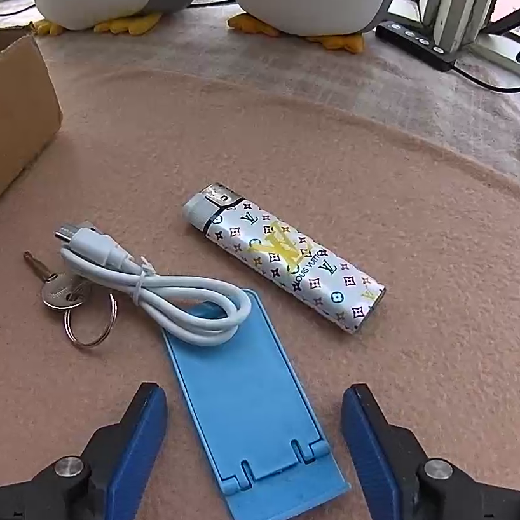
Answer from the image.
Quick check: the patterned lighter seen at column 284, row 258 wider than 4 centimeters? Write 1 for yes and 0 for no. 0
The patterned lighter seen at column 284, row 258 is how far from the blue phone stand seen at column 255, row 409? It's about 5.3 centimeters.
